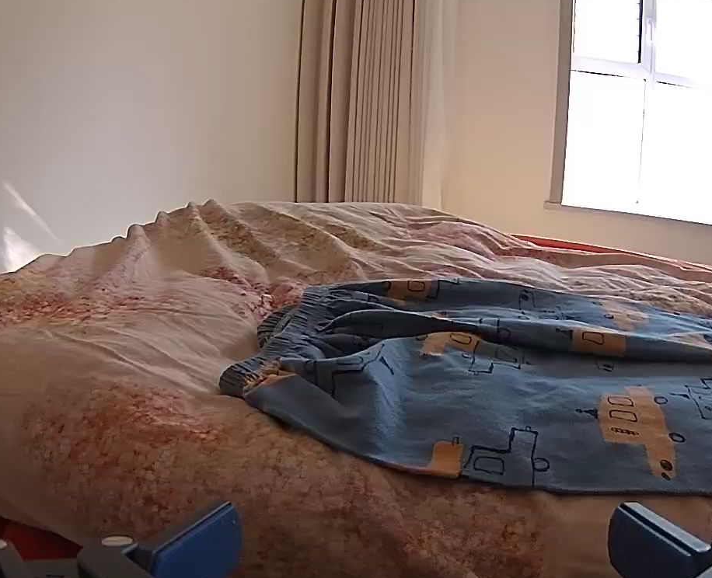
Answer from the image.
Comparing pixel (x=158, y=358) with pixel (x=703, y=35), the object at greater depth is pixel (x=703, y=35).
The range from the camera to pixel (x=253, y=391) is 33 cm.
The Euclidean distance from pixel (x=158, y=358) to pixel (x=253, y=391) measures 8 cm.
A straight line from pixel (x=198, y=134) to pixel (x=157, y=304) would be 187 cm long.
Pixel (x=95, y=505) sits 28 cm from the camera.
Of pixel (x=563, y=391) and pixel (x=157, y=304), nearest the camera position is pixel (x=563, y=391).
Pixel (x=198, y=134) appears at a camera distance of 216 cm.
